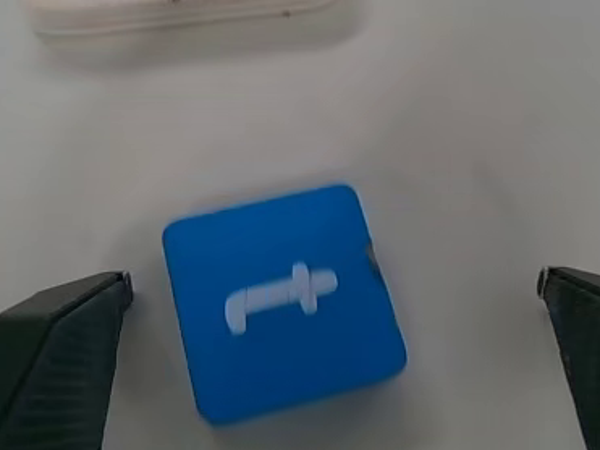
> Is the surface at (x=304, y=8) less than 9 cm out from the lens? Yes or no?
no
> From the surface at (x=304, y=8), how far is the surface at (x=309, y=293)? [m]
0.057 m
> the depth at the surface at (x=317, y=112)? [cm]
11.5 cm
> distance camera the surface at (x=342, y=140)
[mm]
114 mm
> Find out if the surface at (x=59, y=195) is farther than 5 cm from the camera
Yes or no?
yes
